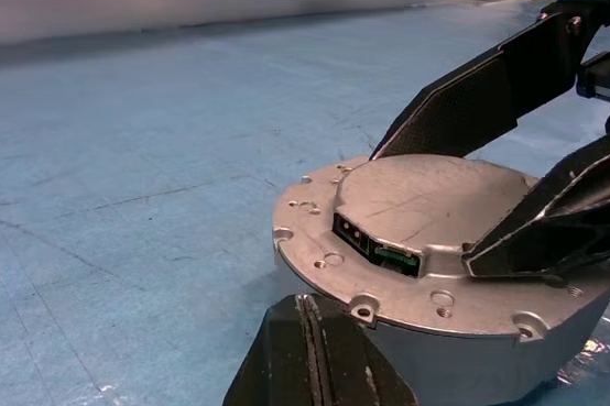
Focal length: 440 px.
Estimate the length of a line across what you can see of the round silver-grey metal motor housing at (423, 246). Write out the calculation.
True size ≈ 8.9 cm
Opposite edges: (328, 167), (564, 363)
Apparent size = √((564 - 328)² + (363 - 167)²) = 307 px
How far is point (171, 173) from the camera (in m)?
0.230
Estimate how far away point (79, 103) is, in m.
0.319
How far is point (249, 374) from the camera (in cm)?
7.3
